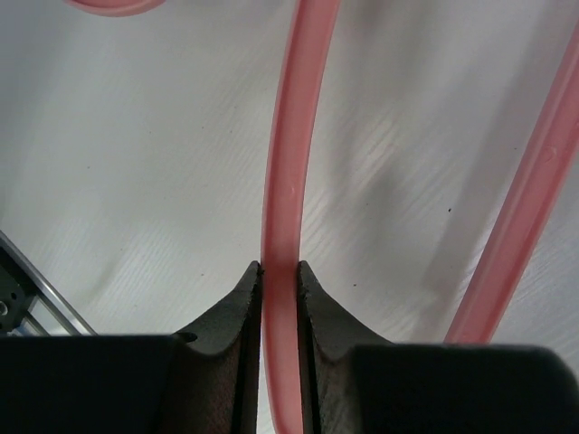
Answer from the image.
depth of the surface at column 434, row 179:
17.4 cm
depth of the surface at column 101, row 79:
22.9 cm
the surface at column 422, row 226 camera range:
18.0 cm
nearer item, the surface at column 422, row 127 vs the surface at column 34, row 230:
the surface at column 422, row 127
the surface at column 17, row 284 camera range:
28.7 cm
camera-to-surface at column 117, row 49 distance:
22.0 cm
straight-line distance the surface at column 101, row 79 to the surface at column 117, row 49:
2.3 cm
